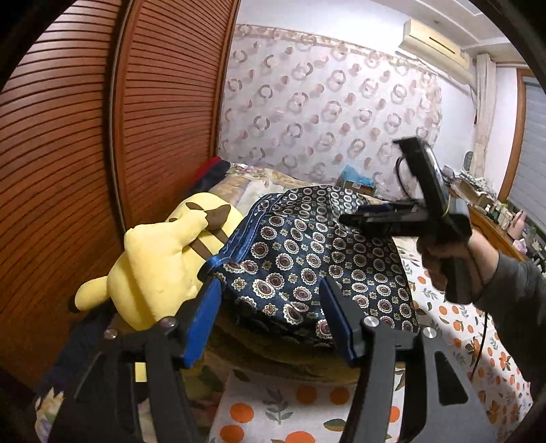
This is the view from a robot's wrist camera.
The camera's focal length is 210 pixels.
(1) Find the distance between the surface at (120, 326) and the surface at (224, 63).
Solution: 120.0 cm
(2) Say the depth of the surface at (399, 195).
Solution: 190.5 cm
(3) Is the surface at (294, 323) located more distant from the camera compared to the surface at (267, 147)? True or false?
Solution: False
(4) Is it the case that the surface at (120, 326) is closer to the camera than the surface at (404, 90)? True or false?
Solution: True
